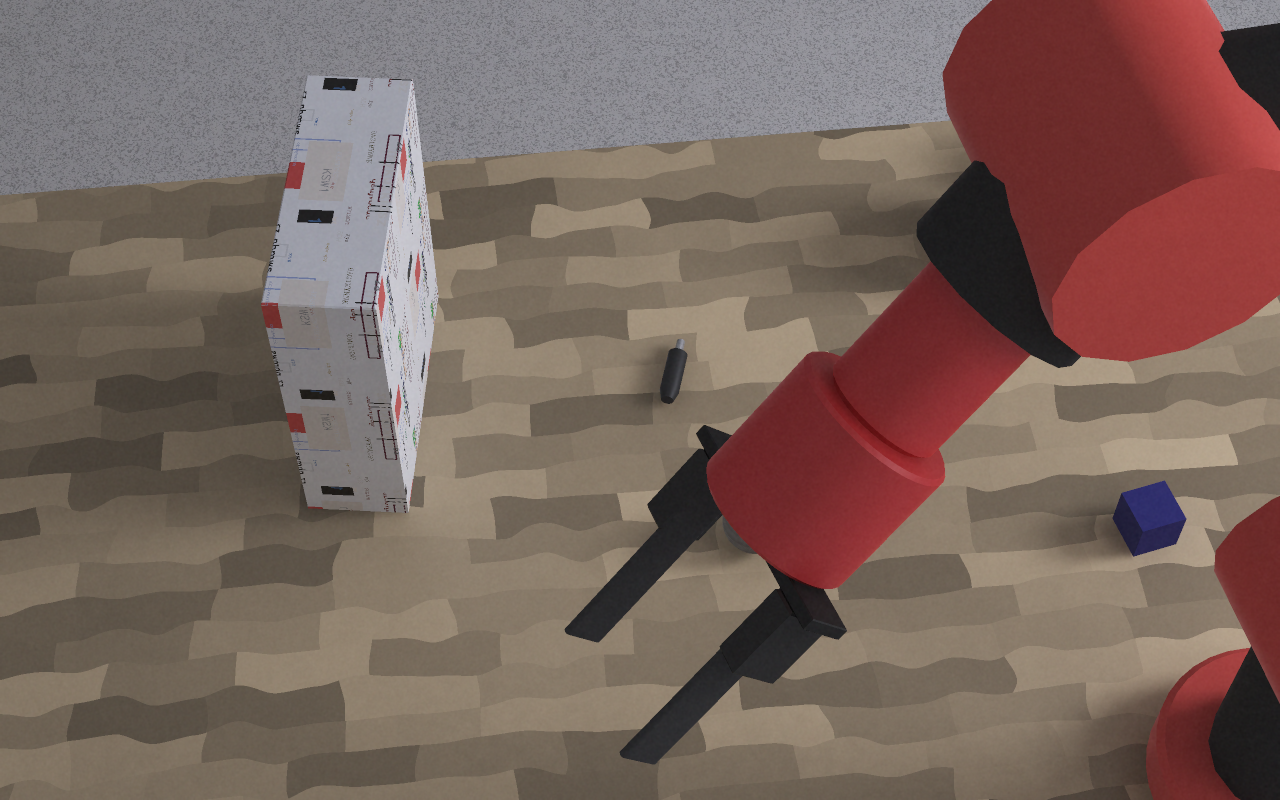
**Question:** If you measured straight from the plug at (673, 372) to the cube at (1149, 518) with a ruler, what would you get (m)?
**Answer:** around 0.30 m

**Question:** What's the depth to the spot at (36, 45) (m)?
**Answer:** around 2.37 m

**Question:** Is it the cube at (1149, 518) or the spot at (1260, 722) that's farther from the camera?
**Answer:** the cube at (1149, 518)

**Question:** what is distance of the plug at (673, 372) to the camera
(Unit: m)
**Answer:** around 1.29 m

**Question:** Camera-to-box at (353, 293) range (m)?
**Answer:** around 1.09 m

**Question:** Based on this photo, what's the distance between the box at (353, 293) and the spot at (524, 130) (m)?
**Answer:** around 1.24 m

